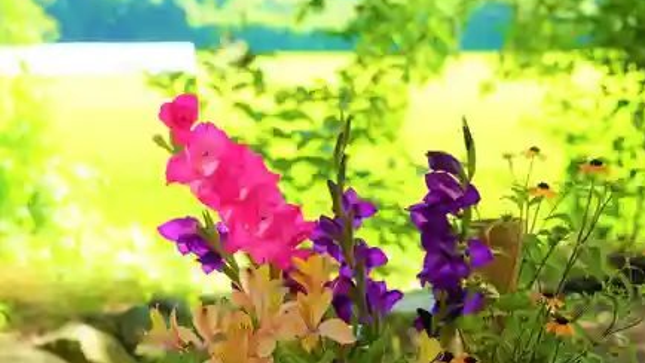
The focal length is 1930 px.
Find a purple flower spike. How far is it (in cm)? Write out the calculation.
Location: (360, 262)
Opposite edges: (344, 192), (370, 322)
Apparent size = √((370 − 344)² + (322 − 192)²) = 133 px
Real size ≈ 17.0 cm
Distance = focal length × real size ÷ apparent size = 1930 × 17.0 ÷ 133 = 246.7 cm
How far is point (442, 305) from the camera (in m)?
2.506
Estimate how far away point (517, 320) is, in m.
2.561
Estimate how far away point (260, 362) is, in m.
2.397
